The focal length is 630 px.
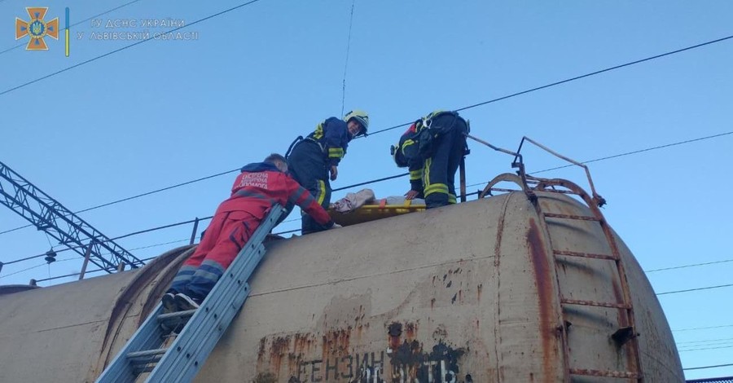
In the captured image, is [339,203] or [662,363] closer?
[662,363]

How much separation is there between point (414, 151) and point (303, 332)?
2.84m

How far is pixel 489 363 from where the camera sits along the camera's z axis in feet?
12.3

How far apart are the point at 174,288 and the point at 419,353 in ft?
7.03

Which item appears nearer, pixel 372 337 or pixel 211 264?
pixel 372 337

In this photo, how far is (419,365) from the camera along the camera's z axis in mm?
3984

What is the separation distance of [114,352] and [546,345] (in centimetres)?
363

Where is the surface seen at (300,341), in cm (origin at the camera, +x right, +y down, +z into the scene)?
(-48, 108, 453)

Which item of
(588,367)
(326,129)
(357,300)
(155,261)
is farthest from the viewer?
(326,129)

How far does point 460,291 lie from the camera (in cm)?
412

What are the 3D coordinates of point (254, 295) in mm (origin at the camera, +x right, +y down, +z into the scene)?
(-908, 842, 5102)

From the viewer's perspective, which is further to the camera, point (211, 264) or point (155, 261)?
point (155, 261)

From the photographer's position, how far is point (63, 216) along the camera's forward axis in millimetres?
25484

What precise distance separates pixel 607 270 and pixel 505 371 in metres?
1.19

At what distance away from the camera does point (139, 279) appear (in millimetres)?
5934

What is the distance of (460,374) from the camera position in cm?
381

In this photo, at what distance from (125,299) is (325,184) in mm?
2338

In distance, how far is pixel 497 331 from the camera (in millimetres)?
3820

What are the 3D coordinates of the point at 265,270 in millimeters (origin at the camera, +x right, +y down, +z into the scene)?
(-855, 675, 5348)

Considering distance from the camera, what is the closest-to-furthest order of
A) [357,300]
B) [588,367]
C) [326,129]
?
[588,367]
[357,300]
[326,129]

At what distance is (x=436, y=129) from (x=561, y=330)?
125 inches

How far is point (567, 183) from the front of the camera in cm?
499

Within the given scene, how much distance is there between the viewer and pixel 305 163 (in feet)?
23.1
